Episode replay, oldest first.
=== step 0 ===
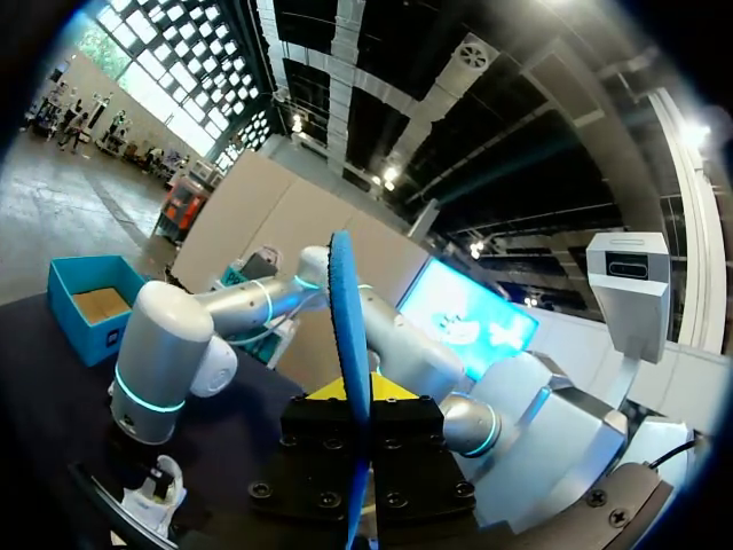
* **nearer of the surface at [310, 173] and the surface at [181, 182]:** The surface at [181, 182].
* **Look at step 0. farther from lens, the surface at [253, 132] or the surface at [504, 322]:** The surface at [253, 132].
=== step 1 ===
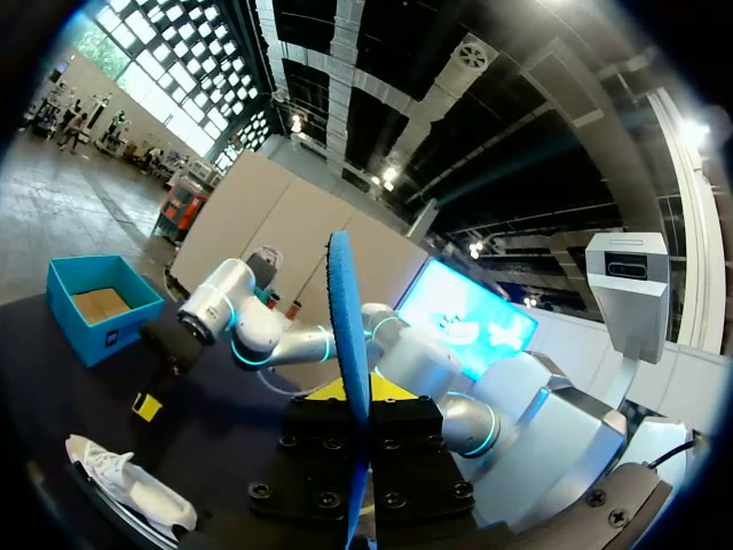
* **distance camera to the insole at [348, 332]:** 0.08 meters.
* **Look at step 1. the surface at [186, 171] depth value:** 3.16 meters.
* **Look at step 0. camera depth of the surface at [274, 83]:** 5.15 meters.
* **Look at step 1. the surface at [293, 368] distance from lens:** 2.15 meters.
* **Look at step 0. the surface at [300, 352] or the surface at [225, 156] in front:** The surface at [300, 352].
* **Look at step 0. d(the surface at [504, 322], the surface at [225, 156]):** 8.13 meters.
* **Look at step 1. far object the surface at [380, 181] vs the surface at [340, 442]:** The surface at [380, 181].
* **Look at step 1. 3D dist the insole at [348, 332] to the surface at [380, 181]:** 7.91 meters.
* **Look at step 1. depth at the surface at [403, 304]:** 2.00 meters.
